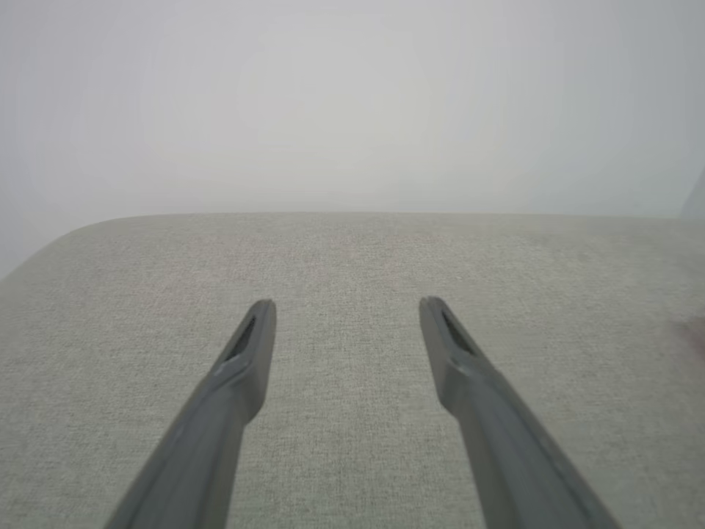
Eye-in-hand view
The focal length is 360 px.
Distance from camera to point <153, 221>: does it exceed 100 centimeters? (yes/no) no
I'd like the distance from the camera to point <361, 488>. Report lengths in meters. Approximately 0.186 meters.
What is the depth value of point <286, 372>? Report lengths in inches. The depth is 9.4 inches.
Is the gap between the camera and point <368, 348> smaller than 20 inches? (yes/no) yes
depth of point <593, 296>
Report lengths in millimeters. Estimated at 306 millimeters.
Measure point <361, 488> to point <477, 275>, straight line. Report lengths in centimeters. Just about 20.6 centimeters.
